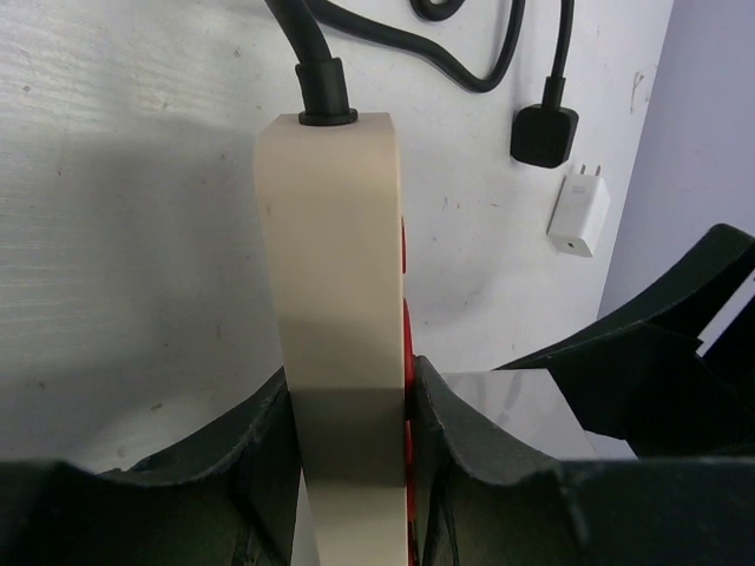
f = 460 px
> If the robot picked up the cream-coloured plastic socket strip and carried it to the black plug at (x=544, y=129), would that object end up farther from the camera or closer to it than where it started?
Farther.
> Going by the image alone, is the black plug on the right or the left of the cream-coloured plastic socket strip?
Right.
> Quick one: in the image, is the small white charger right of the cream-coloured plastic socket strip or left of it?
Right.
